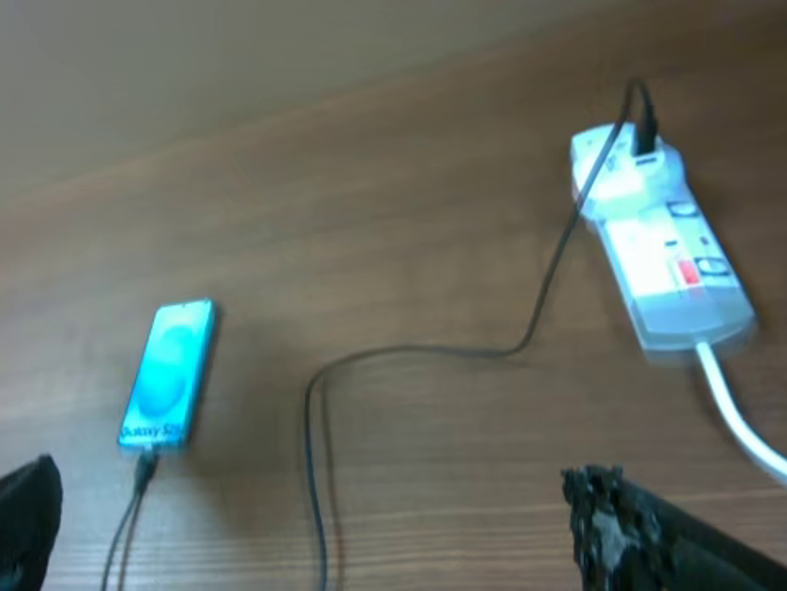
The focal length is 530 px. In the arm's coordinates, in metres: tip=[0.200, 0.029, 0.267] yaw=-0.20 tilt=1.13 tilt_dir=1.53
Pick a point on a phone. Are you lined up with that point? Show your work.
Phone: pixel (161, 409)
Where the gripper would land if it went straight down: below the picture
Offset right in the picture ≈ -0.237 m
Offset up in the picture ≈ 0.178 m
Picture right, in the arm's axes = (cos(yaw), sin(yaw)) = (cos(-0.20), sin(-0.20)) = (0.980, -0.199)
Picture up, in the arm's axes = (-sin(yaw), cos(yaw)) = (0.199, 0.980)
Move = offset right × picture right + offset up × picture up = -0.237 × (0.980, -0.199) + 0.178 × (0.199, 0.980) = (-0.197, 0.222) m
Target = tip + move = (0.200, 0.029) + (-0.197, 0.222) = (0.003, 0.251) m
Length of the move = √((-0.197)² + 0.222²) = 0.297 m
Lined up (within 0.02 m)? 0.297 ≥ 0.02, so no
